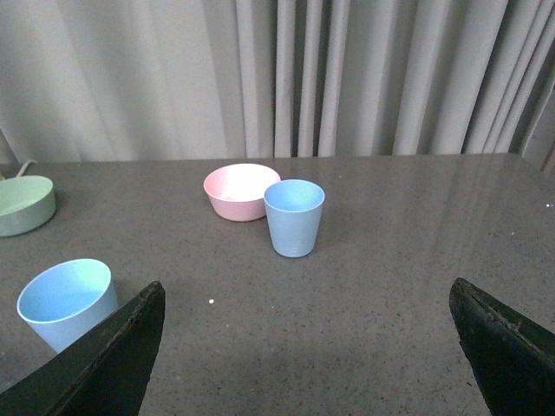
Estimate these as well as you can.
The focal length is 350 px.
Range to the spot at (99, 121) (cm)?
It's about 67.7 centimetres away.

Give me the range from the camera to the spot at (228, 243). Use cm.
48.6 centimetres from the camera.

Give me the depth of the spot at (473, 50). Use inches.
Roughly 23.5 inches from the viewpoint.

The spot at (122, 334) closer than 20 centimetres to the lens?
yes

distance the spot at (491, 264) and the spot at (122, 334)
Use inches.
Around 19.0 inches.

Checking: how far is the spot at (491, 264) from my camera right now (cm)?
Depth: 44.2 centimetres.

